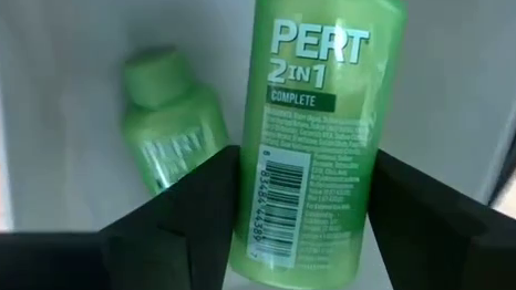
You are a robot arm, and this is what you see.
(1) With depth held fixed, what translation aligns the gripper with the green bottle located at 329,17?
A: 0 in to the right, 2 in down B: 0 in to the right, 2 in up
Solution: B
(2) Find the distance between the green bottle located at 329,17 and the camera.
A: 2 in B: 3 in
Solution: B
